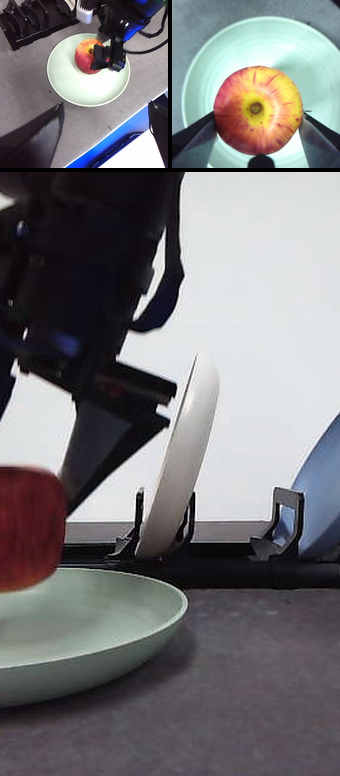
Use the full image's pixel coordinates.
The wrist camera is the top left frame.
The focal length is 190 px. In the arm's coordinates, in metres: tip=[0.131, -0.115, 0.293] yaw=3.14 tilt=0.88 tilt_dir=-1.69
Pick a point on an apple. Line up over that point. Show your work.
Apple: pixel (87, 55)
Where the gripper would land: (86, 153)
Error right in the picture ≈ -0.011 m
Error up in the picture ≈ 0.187 m
Picture right, in the arm's axes = (cos(yaw), sin(yaw)) = (cos(3.14), sin(3.14)) = (-1.000, 0.002)
Picture up, in the arm's axes = (-sin(yaw), cos(yaw)) = (-0.002, -1.000)
Move = error right * picture right + error up * picture up = -0.011 * (-1.000, 0.002) + 0.187 * (-0.002, -1.000) = (0.011, -0.187) m
Goal = tip + move = (0.131, -0.115) + (0.011, -0.187) = (0.142, -0.302) m
Length of the move = sqrt(0.011^2 + (-0.187)^2) = 0.187 m
Lined up before moving (within 0.02 m)? 0.187 >= 0.02, so no
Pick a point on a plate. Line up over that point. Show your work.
Plate: pixel (78, 90)
Where the gripper would land: (86, 153)
Error right in the picture ≈ -0.026 m
Error up in the picture ≈ 0.132 m
Picture right, in the arm's axes = (cos(yaw), sin(yaw)) = (cos(3.14), sin(3.14)) = (-1.000, 0.002)
Picture up, in the arm's axes = (-sin(yaw), cos(yaw)) = (-0.002, -1.000)
Move = error right * picture right + error up * picture up = -0.026 * (-1.000, 0.002) + 0.132 * (-0.002, -1.000) = (0.026, -0.132) m
Goal = tip + move = (0.131, -0.115) + (0.026, -0.132) = (0.157, -0.247) m
Length of the move = sqrt(0.026^2 + (-0.132)^2) = 0.135 m
Lined up before moving (within 0.02 m)? 0.135 >= 0.02, so no
